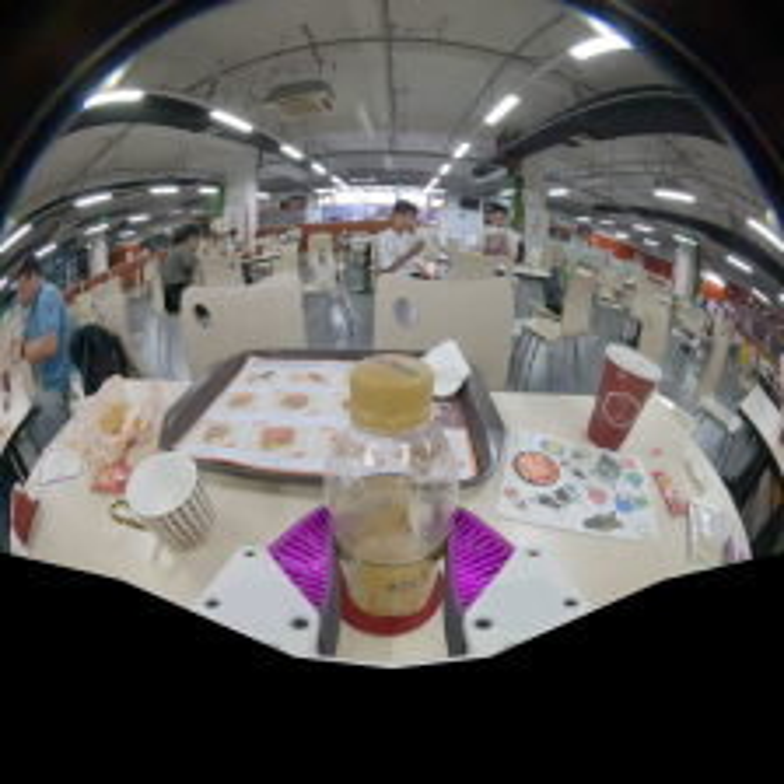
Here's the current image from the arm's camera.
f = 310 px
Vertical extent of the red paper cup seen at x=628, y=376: 12 cm
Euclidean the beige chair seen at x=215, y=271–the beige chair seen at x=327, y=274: 99 cm
